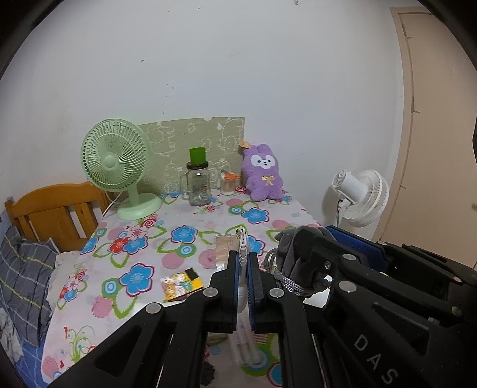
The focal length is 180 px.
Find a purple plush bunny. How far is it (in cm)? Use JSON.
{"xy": [263, 175], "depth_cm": 62.1}
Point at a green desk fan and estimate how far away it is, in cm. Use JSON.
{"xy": [114, 159], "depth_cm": 38.2}
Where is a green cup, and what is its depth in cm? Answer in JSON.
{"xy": [198, 156], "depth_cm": 53.9}
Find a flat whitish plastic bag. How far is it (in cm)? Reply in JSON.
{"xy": [242, 240], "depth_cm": 12.4}
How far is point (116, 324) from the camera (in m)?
0.221
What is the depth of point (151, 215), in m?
0.550
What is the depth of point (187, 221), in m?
0.522
